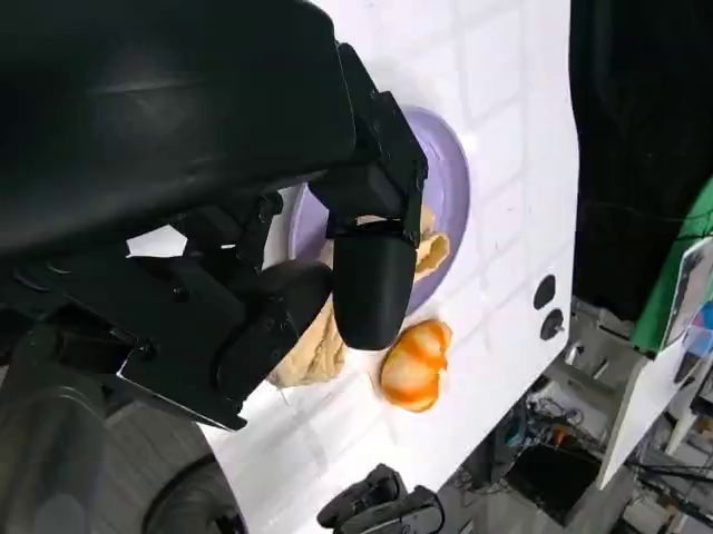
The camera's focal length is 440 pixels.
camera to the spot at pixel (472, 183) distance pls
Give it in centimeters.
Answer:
That's 46.1 centimeters.
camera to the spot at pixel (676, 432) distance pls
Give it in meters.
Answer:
Looks like 2.445 meters.
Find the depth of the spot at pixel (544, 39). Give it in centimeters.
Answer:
About 45.5 centimeters.
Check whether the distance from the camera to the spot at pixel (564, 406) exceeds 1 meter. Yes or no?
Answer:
yes
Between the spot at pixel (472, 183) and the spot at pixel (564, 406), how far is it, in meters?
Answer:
About 2.267 meters, straight-line.
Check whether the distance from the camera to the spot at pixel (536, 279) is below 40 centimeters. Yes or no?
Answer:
no
